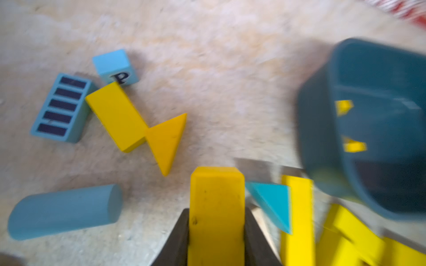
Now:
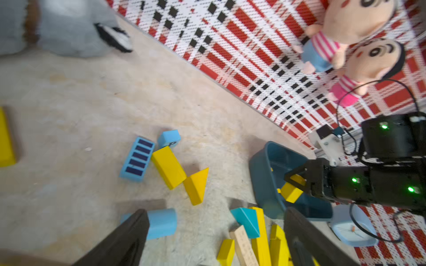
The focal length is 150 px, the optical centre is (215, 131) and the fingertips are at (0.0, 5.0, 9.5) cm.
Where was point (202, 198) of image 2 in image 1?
[174, 163]
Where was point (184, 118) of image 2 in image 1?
[160, 28]
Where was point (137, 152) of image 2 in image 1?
[58, 99]
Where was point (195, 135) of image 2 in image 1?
[181, 58]
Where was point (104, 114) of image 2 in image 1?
[19, 46]
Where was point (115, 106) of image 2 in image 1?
[36, 29]
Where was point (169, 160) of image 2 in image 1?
[114, 105]
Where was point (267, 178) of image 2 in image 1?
[325, 123]
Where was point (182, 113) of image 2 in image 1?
[158, 20]
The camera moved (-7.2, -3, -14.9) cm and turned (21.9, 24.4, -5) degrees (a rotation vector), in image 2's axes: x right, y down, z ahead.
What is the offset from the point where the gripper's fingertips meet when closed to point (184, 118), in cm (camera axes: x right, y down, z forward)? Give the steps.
Match in image 1: (160, 28)
Lens distortion: small
With the camera's turn undone = (160, 28) rotated by (-21.9, -24.4, 5) degrees = (98, 76)
Parallax in x = 98 - 184 = -86 px
Pixels from centre = 98 - 215 = -117 px
Depth = (focal length × move right - pixels from centre × move ahead) / parallax = (150 × (-7.2) - (-117) × (-14.9)) / (-86) = (-1080 - 1743.3) / (-86) = -2823.3 / (-86) = 32.8 cm
Right of the camera = (x - centre x) × depth / focal length = (184 - 215) × 32.8 / 150 = -6.8 cm
Down from the camera = (y - centre y) × depth / focal length = (118 - 131) × 32.8 / 150 = -2.8 cm
From the fingertips = (right, down, depth) - fingertips = (-6.8, -2.8, 32.8) - (0.0, 5.0, 9.5) = (-6.8, -7.8, 23.3) cm
Between the fingers? no
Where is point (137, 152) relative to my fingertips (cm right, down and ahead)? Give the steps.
Match in image 1: (58, 99)
Lens distortion: small
With the camera's turn undone = (58, 99) rotated by (-21.9, -24.4, 5) degrees = (-182, 124)
Parallax in x = -182 - 137 = -319 px
Pixels from centre = -182 - 215 = -397 px
Depth = (focal length × move right - pixels from centre × move ahead) / parallax = (150 × (-7.2) - (-397) × (-14.9)) / (-319) = (-1080 - 5915.3) / (-319) = -6995.3 / (-319) = 21.9 cm
Right of the camera ≈ -11.4 cm
Down from the camera ≈ 2.9 cm
From the fingertips = (right, down, depth) - fingertips = (-11.4, 2.9, 21.9) - (0.0, 5.0, 9.5) = (-11.4, -2.1, 12.4) cm
Between the fingers? no
